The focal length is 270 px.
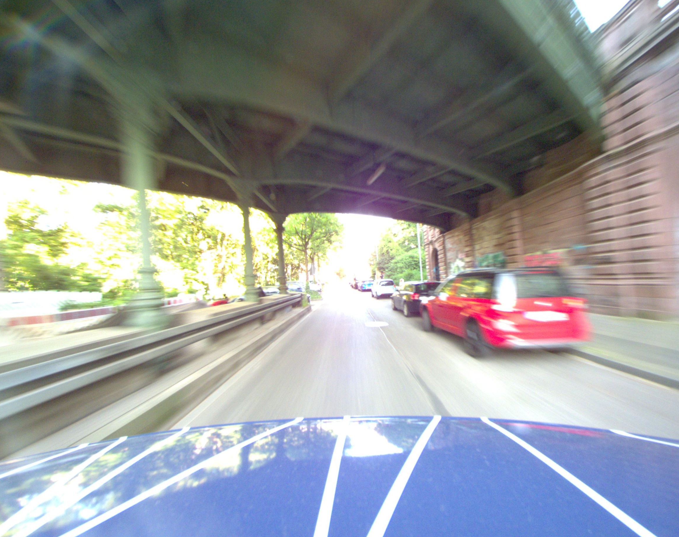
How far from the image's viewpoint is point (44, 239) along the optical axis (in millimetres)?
28469

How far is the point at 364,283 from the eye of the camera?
1176 inches

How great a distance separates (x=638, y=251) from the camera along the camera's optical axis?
6410 mm

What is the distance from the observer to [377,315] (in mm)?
12156

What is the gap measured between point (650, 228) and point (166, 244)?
2620cm

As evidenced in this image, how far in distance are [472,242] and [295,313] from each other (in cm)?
1067

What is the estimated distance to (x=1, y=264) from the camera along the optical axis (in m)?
12.4

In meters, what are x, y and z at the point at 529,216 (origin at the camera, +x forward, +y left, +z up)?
(10.36, -7.46, 2.02)

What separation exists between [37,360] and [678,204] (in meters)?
11.2

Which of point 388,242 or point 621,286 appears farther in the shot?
point 388,242

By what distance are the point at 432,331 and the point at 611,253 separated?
5249 millimetres

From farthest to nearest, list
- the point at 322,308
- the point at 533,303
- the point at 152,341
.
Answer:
the point at 322,308 → the point at 533,303 → the point at 152,341

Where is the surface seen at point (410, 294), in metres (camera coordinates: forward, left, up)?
(9.99, -2.69, -0.99)

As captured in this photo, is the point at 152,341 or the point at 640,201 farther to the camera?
the point at 640,201

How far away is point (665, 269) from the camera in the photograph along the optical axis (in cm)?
593

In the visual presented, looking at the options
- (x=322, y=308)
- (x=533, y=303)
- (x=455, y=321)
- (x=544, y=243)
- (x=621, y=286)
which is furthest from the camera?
(x=322, y=308)

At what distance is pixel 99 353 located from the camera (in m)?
2.85

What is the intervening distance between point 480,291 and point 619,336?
3881 mm

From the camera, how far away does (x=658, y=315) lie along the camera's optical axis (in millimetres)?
5935

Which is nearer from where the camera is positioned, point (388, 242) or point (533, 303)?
point (533, 303)

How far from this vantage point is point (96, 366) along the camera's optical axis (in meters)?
2.64

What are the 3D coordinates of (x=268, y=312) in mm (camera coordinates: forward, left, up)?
(8169, 2163, -1344)

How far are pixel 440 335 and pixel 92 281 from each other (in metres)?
17.9
